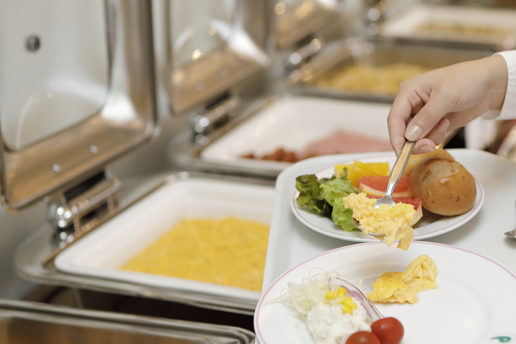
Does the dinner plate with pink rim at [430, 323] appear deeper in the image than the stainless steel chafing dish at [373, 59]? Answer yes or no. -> no
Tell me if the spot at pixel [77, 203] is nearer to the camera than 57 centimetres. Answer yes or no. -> no
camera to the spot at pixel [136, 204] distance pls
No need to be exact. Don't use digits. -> one hundred thirty-five centimetres
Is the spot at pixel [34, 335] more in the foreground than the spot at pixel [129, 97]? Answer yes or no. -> yes
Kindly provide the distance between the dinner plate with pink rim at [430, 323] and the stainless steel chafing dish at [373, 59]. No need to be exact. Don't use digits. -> one hundred thirty-four centimetres
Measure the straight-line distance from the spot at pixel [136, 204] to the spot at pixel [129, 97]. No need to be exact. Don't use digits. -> fifteen centimetres
